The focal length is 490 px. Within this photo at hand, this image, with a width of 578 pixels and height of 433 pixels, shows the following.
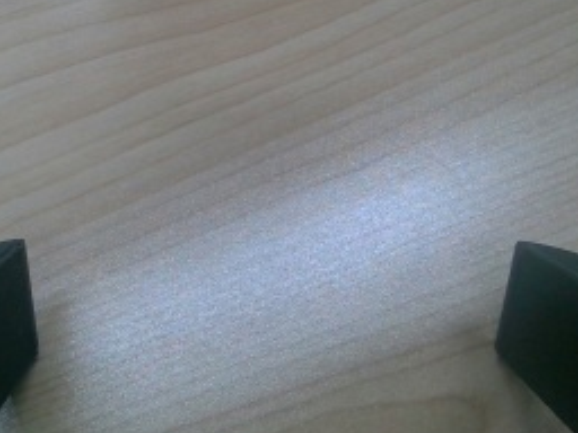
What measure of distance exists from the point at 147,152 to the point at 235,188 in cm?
2.4

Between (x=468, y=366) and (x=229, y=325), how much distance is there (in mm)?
49

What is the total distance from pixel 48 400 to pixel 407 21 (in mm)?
136

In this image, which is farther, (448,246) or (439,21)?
(439,21)

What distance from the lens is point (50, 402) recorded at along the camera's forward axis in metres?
0.088

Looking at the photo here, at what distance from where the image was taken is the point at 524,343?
8.7cm

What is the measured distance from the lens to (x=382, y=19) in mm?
148

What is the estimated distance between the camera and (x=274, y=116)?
12.6 centimetres

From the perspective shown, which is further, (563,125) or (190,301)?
(563,125)

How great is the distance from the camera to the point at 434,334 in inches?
4.14

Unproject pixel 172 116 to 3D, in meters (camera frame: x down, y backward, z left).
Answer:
(-0.026, -0.123, 0.030)

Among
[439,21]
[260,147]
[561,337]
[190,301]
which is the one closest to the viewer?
[561,337]

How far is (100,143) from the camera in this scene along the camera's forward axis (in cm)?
11.6

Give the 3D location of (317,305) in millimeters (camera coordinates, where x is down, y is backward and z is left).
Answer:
(19, -104, -6)

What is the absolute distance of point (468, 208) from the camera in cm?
12.1

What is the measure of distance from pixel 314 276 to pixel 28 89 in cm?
8.9

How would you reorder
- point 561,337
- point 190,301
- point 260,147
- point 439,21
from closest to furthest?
point 561,337 < point 190,301 < point 260,147 < point 439,21

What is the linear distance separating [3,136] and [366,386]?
4.04 inches

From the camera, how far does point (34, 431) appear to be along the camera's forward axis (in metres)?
0.085

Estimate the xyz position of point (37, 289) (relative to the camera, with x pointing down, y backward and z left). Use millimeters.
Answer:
(16, -98, 53)

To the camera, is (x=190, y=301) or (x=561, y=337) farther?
(x=190, y=301)

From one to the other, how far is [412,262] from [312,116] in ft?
0.146

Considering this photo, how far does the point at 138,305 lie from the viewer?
99 millimetres
